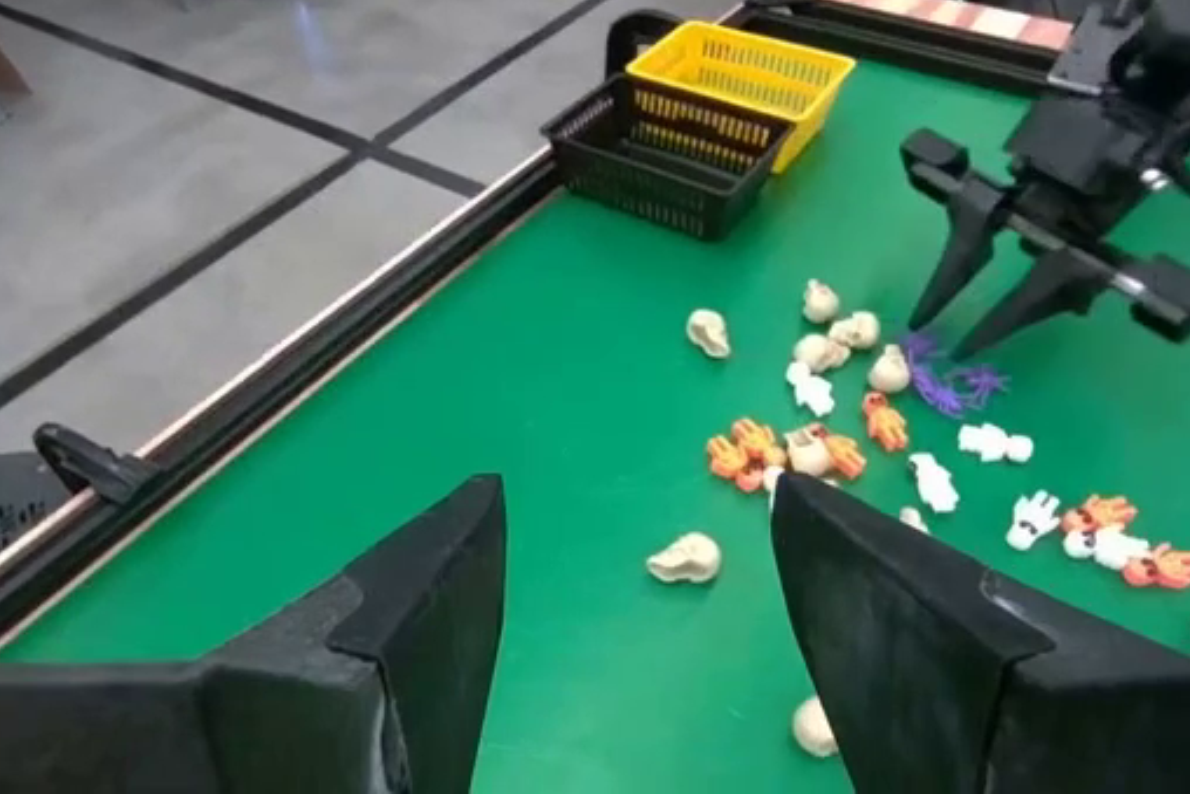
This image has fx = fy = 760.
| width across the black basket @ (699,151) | 15 centimetres |
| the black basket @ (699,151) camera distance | 58 centimetres |
